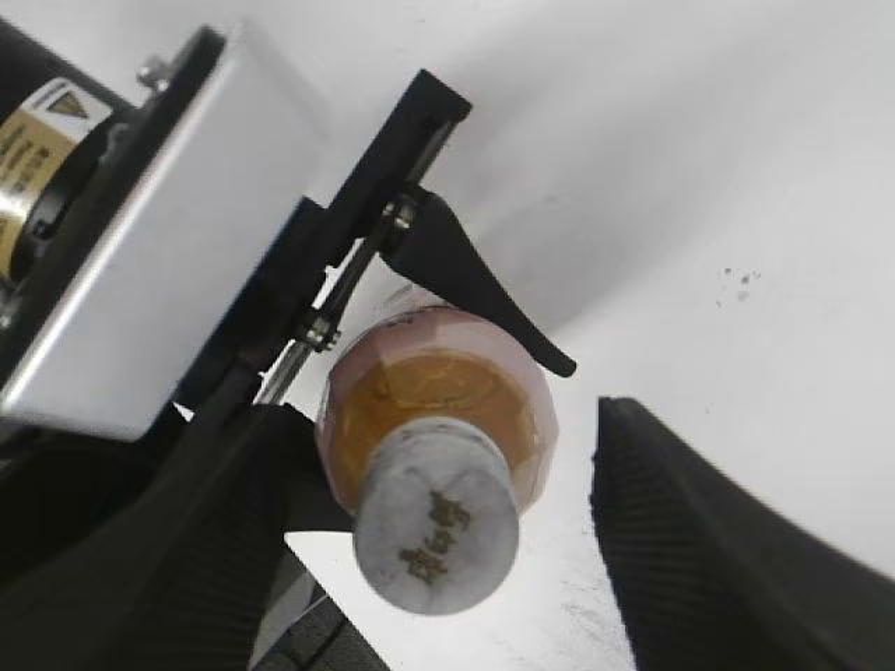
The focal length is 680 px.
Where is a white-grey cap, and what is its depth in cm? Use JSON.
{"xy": [437, 527], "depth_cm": 11.6}
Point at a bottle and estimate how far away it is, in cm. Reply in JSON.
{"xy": [437, 425], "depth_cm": 12.8}
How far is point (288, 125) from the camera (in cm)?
11.0
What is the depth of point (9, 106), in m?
0.157
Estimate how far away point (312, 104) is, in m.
0.113
